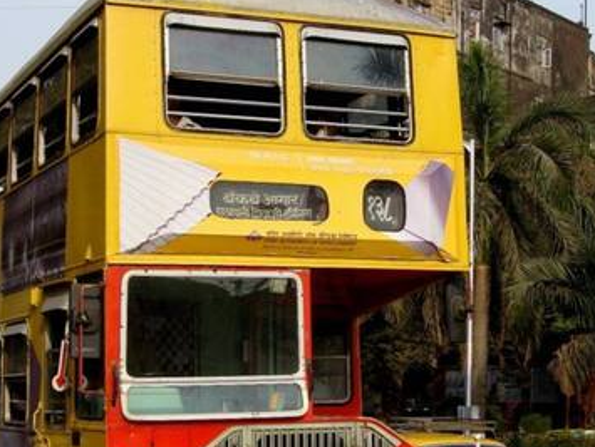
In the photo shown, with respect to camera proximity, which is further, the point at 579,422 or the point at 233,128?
the point at 579,422

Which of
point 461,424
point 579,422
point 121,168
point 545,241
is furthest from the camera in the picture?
point 579,422

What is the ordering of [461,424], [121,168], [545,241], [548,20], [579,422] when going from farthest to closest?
[548,20], [579,422], [545,241], [461,424], [121,168]

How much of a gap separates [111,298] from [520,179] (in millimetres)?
22299

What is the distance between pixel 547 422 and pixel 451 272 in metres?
31.0

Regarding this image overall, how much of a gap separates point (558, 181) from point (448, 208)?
20837 mm

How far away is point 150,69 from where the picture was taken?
8813mm

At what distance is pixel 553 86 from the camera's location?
6960 cm

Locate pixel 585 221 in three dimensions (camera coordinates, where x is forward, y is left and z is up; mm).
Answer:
(31273, -6665, 35)

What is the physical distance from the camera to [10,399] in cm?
1111

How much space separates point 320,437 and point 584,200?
23.4 m

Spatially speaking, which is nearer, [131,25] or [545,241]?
[131,25]

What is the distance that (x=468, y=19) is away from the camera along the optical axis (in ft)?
208

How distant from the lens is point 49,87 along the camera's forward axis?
10.2m

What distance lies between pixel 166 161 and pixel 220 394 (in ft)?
5.03

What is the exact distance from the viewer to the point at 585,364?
29677 mm

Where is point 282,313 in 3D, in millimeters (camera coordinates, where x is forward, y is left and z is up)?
(8772, 98, -591)

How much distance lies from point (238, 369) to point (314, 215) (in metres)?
1.15

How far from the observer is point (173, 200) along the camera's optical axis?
8595mm

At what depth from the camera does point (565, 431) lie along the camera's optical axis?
35492 millimetres

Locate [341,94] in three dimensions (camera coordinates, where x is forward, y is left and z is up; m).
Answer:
(9.39, -0.30, 0.89)
